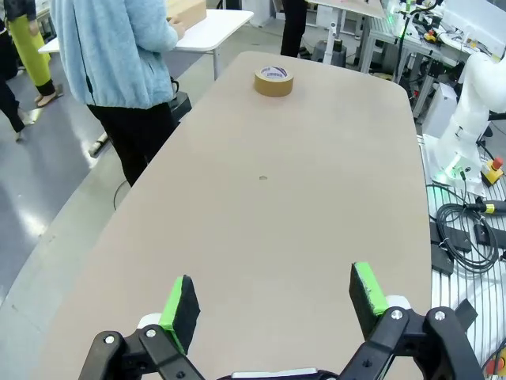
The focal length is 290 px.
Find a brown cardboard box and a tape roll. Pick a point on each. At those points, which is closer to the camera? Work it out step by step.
Brown cardboard box: pixel (190, 11), depth ≈ 112.0 cm
Tape roll: pixel (273, 81), depth ≈ 72.5 cm
Depths: 72.5 < 112.0
Closer: tape roll
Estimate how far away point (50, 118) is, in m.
2.153
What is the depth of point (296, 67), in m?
0.876
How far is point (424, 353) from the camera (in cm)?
7.9
